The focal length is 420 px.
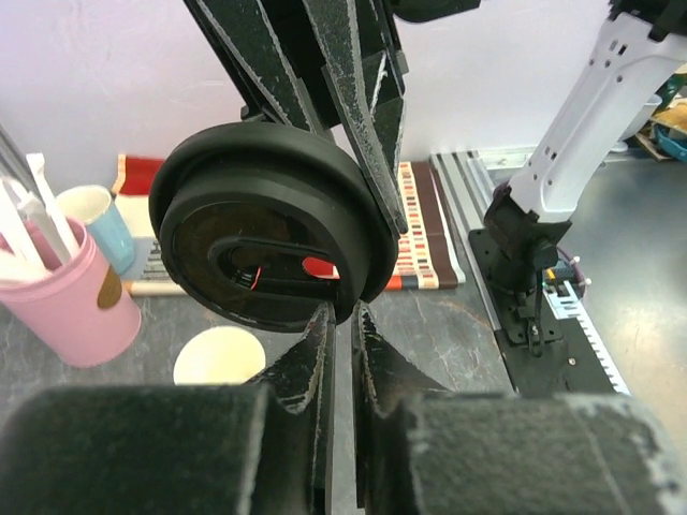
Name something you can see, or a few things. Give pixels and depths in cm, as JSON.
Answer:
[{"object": "lid", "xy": [268, 243], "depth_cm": 12.8}]

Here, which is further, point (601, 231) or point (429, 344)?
point (601, 231)

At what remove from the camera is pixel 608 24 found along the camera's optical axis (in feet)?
1.184

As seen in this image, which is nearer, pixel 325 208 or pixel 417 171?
pixel 325 208

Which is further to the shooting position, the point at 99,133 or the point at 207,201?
the point at 99,133

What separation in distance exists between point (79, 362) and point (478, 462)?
1.945 feet

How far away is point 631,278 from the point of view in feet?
1.932

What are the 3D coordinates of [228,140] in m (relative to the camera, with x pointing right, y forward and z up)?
(-0.033, 0.115, 0.033)

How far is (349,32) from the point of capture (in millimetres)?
129

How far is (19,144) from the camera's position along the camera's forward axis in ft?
2.280

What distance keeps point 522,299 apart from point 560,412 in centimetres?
55.9

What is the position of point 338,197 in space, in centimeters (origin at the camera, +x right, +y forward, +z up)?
(-0.3, 12.4, 1.8)

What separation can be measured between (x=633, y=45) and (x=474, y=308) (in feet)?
1.093

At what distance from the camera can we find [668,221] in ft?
2.173

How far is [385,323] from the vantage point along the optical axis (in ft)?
1.802

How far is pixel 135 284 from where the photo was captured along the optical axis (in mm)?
577

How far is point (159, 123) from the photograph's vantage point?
696 mm

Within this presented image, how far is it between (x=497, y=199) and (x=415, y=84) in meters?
0.290
